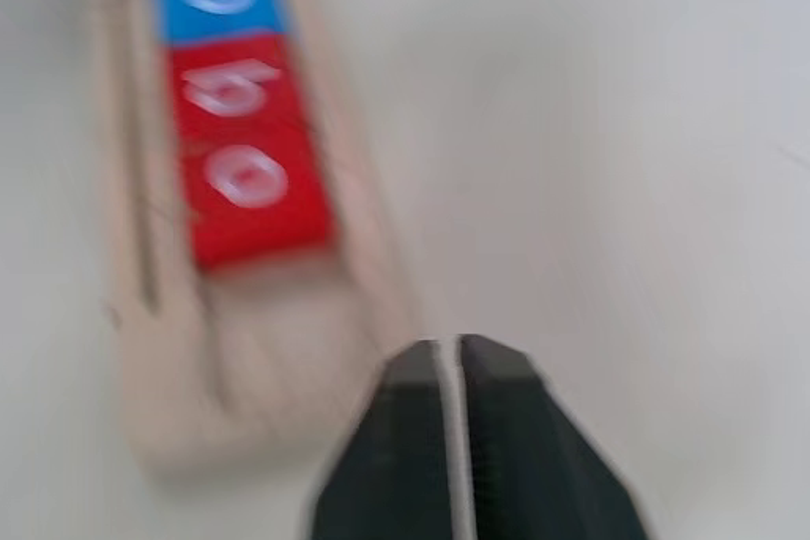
The red block at column 230, row 87 is approximately 2.8 centimetres in width.
